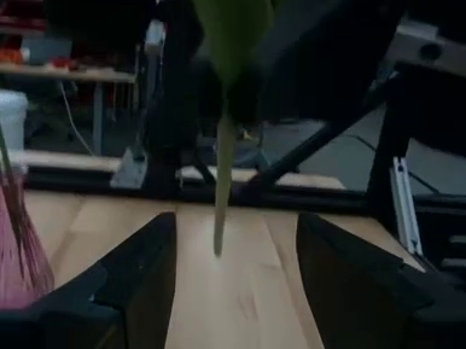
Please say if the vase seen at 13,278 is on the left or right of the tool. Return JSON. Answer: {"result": "left"}
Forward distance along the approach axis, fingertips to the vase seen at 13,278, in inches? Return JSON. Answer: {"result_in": 7.2}
